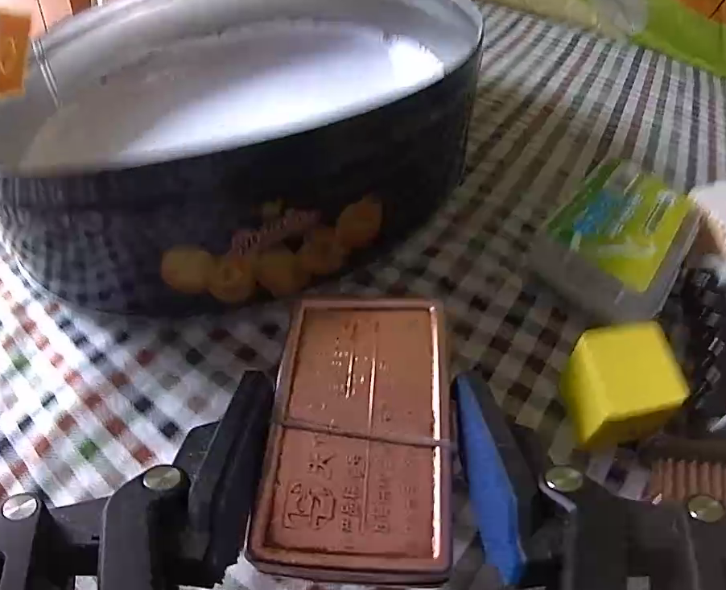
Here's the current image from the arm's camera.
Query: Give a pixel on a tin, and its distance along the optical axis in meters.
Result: (224, 184), 0.132 metres
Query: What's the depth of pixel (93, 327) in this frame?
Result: From the look of it, pixel (93, 327) is 0.164 metres from the camera.
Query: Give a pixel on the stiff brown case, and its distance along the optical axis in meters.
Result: (353, 425), 0.103 metres
